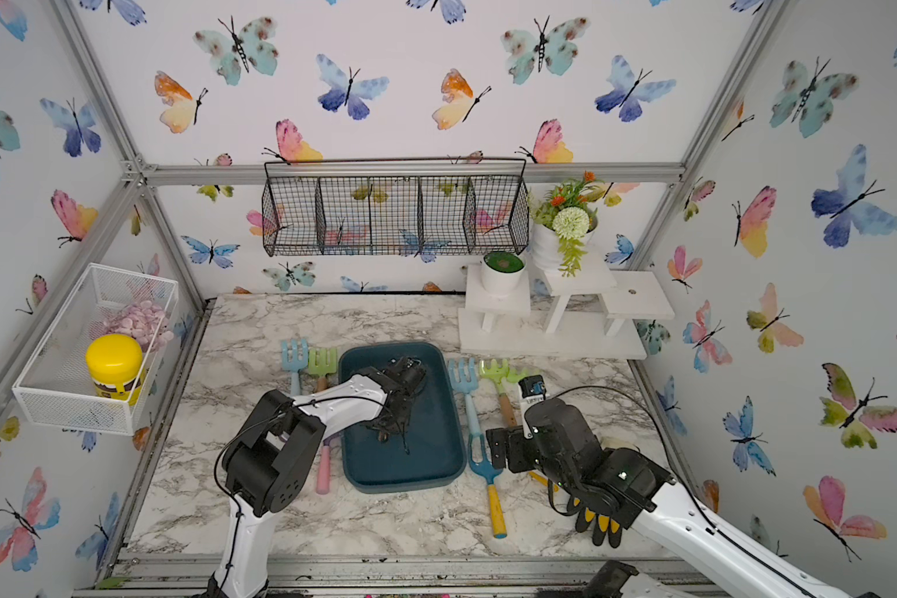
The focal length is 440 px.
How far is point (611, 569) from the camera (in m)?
0.685
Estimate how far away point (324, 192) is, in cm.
96.8
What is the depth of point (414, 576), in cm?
81.9
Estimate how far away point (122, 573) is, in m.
0.818
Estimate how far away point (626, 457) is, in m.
0.539
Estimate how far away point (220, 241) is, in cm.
111.8
